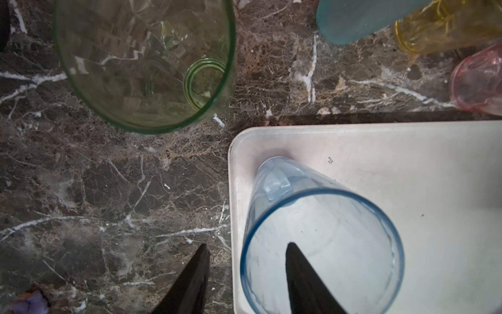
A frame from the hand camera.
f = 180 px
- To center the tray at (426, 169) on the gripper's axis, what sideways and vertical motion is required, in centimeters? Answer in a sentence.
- Aligning the claw with the tray at (426, 169) in the gripper's frame takes 22 cm right and 3 cm down.
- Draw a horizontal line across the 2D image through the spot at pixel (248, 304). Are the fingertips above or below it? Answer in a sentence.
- In the 2D image, the fingertips are above the spot at pixel (248, 304).
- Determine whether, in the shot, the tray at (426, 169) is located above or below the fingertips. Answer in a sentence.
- In the shot, the tray at (426, 169) is above the fingertips.
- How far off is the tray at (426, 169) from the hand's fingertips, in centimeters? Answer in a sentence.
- The tray at (426, 169) sits 26 cm from the gripper's fingertips.
